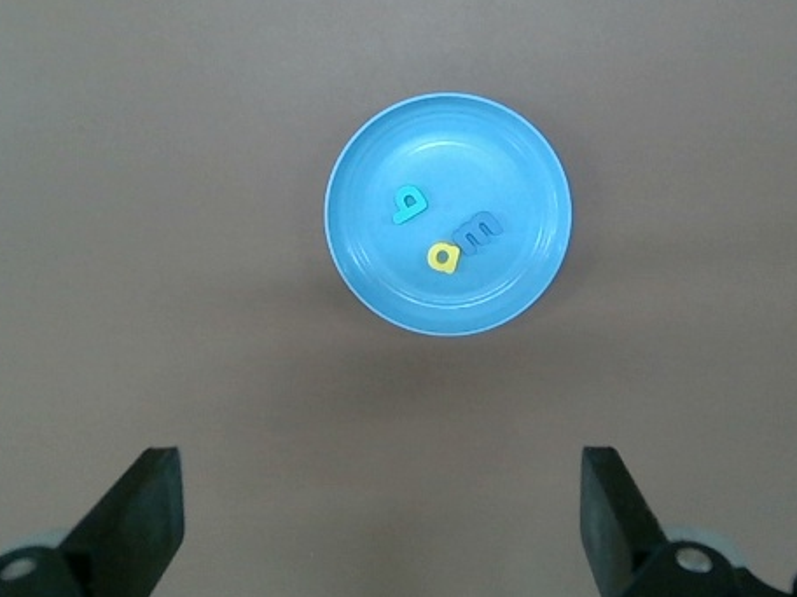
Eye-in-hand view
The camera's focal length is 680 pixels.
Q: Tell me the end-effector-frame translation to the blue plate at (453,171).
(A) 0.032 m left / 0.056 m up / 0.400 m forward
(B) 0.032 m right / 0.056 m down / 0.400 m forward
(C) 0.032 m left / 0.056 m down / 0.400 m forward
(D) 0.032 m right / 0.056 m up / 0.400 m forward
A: D
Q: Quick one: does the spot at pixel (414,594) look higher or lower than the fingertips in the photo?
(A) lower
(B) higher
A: A
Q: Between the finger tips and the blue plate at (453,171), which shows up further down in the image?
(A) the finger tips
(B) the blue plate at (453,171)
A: A
